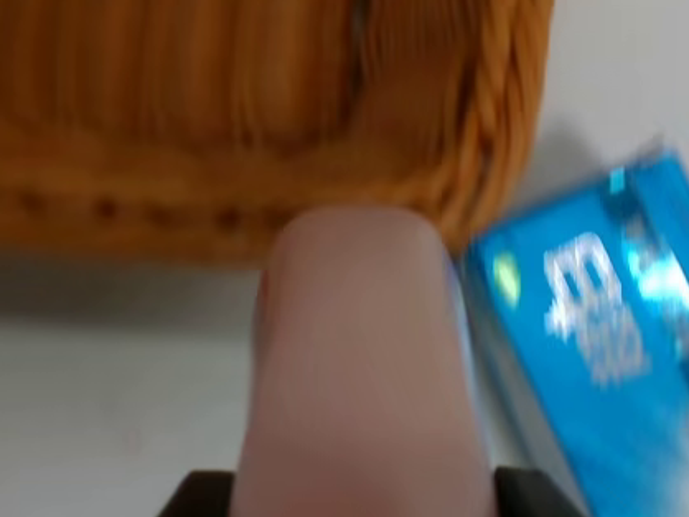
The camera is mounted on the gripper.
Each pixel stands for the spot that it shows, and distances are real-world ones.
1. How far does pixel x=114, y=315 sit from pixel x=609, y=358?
5.2 inches
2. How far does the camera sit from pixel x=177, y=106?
10.8 inches
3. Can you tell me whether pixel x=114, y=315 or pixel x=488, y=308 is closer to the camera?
Pixel x=488, y=308
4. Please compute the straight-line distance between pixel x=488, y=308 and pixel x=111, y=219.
3.7 inches
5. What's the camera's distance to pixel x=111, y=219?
7.5 inches
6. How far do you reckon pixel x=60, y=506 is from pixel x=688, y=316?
6.7 inches
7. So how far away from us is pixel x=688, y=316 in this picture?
9.1 inches
